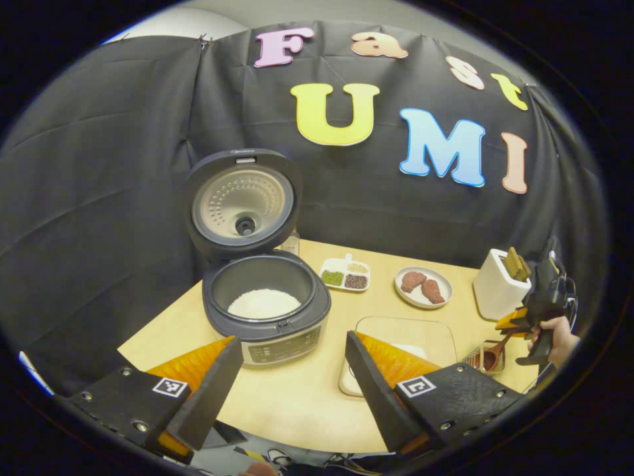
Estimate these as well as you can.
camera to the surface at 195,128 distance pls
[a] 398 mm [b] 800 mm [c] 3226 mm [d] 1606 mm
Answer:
b
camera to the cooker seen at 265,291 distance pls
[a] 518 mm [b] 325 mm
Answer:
a
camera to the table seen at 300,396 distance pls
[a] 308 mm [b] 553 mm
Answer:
a
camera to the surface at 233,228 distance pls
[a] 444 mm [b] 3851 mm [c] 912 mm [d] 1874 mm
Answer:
a
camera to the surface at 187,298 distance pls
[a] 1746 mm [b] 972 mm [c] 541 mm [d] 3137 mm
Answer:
c
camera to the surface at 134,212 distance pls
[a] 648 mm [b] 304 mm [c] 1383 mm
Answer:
a
